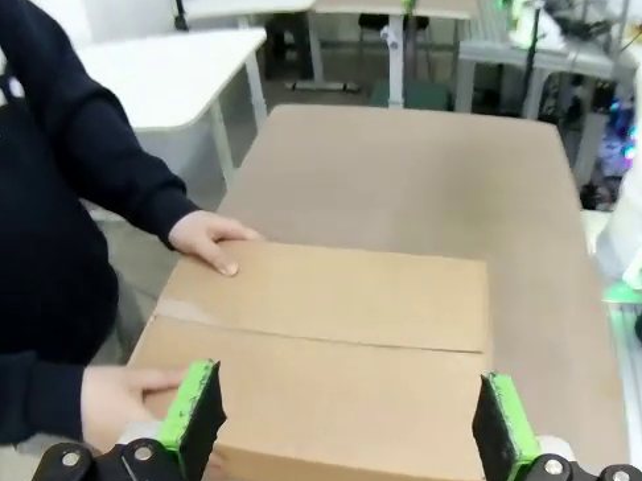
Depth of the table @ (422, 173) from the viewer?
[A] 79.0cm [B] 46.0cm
[A] 79.0cm

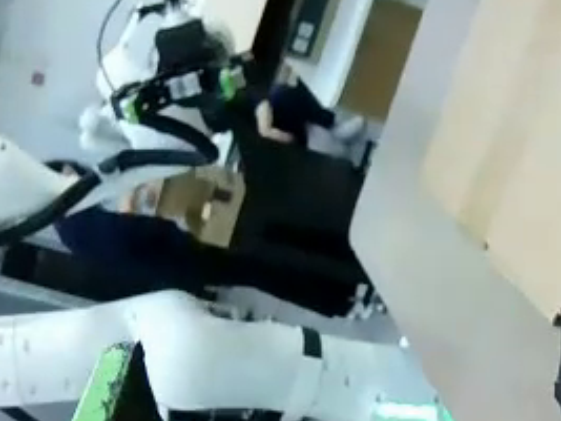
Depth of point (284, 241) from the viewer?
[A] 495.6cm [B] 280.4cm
[B] 280.4cm

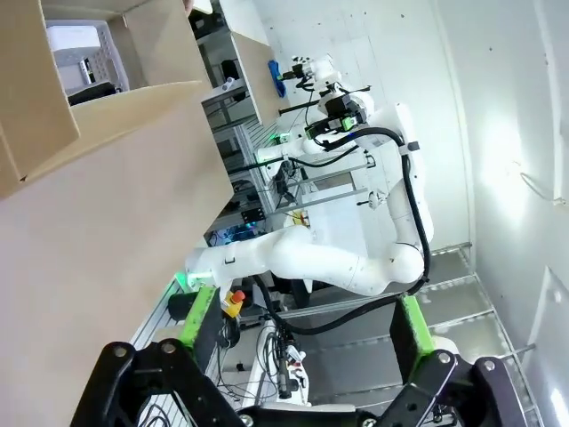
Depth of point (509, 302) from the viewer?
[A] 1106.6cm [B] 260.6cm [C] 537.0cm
[B] 260.6cm

